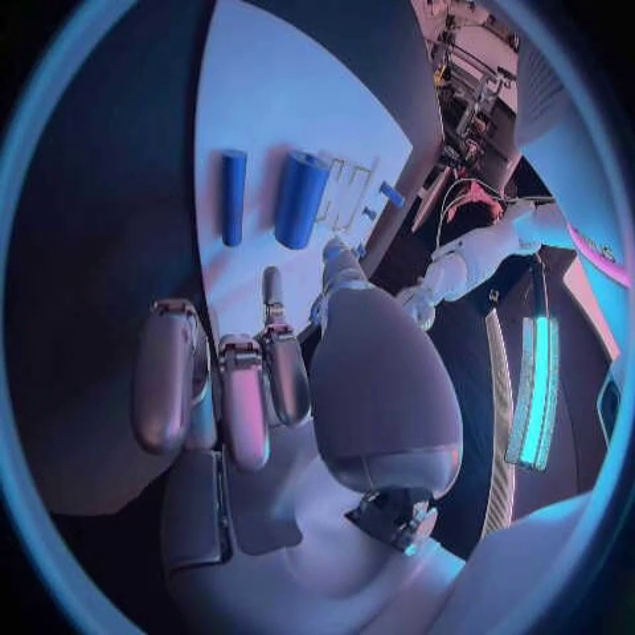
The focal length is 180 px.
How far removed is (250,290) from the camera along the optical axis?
0.589 ft

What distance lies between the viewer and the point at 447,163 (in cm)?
47.5

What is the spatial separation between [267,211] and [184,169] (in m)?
0.07

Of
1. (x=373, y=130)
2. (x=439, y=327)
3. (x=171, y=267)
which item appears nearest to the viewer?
(x=171, y=267)

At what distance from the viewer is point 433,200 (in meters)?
1.33

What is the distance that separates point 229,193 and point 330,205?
0.392 feet

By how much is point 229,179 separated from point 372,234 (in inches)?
16.00

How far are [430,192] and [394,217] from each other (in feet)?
4.27

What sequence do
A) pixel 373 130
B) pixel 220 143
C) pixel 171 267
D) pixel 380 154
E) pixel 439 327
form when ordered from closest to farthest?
pixel 220 143 → pixel 171 267 → pixel 373 130 → pixel 380 154 → pixel 439 327

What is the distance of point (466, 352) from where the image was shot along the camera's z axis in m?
1.56

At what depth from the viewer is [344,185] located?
16.9 centimetres

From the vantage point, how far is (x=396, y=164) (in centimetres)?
26.4

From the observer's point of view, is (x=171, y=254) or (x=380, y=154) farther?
(x=380, y=154)

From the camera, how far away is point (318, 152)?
0.13 m

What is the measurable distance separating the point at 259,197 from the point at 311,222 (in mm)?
44

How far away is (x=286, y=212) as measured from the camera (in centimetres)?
12.7

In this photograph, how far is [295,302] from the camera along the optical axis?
29.0 cm

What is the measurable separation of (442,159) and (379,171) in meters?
0.57

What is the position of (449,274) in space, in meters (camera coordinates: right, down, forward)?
(0.319, -0.079, 0.340)

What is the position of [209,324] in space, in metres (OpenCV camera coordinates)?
(-0.100, 0.006, 0.156)

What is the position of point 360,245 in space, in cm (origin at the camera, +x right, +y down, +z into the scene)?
(10.2, -12.2, 36.0)

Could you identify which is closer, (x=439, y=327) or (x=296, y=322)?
(x=296, y=322)
